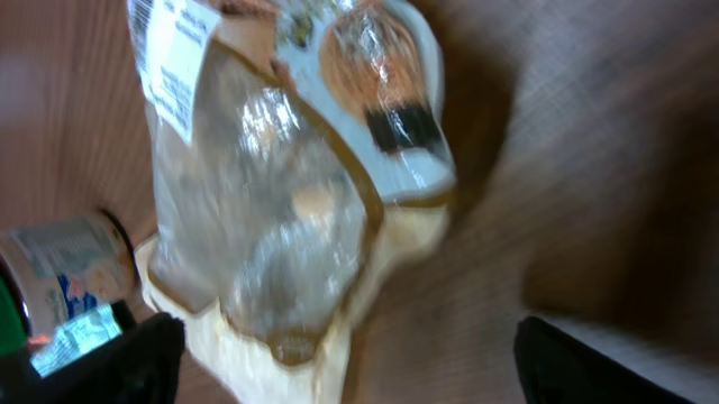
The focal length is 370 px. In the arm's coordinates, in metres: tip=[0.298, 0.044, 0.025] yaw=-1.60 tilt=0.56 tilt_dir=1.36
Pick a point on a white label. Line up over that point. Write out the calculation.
White label: pixel (183, 21)
Where the gripper would land: (410, 275)
Offset right in the picture ~ -0.055 m
Offset up in the picture ~ 0.077 m
Picture right, in the arm's axes = (cos(yaw), sin(yaw)) = (cos(-1.60), sin(-1.60)) = (-0.029, -1.000)
Picture up, in the arm's axes = (-sin(yaw), cos(yaw)) = (1.000, -0.029)
Move = offset right * picture right + offset up * picture up = -0.055 * (-0.029, -1.000) + 0.077 * (1.000, -0.029) = (0.079, 0.053) m
Target = tip + move = (0.298, 0.044) + (0.079, 0.053) = (0.377, 0.097) m
Distance to move = sqrt(0.079**2 + 0.053**2) = 0.095 m
Already lined up (within 0.02 m)? 0.095 >= 0.02, so no
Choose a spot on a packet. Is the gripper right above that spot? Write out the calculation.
Packet: pixel (303, 166)
Where the gripper would land: (410, 275)
Offset right in the picture ~ -0.021 m
Offset up in the picture ~ 0.040 m
Picture right, in the arm's axes = (cos(yaw), sin(yaw)) = (cos(-1.60), sin(-1.60)) = (-0.029, -1.000)
Picture up, in the arm's axes = (-sin(yaw), cos(yaw)) = (1.000, -0.029)
Move = offset right * picture right + offset up * picture up = -0.021 * (-0.029, -1.000) + 0.040 * (1.000, -0.029) = (0.041, 0.020) m
Target = tip + move = (0.298, 0.044) + (0.041, 0.020) = (0.339, 0.064) m
Distance to move = sqrt(0.041**2 + 0.020**2) = 0.046 m
Lined up (within 0.02 m)? 0.046 >= 0.02, so no
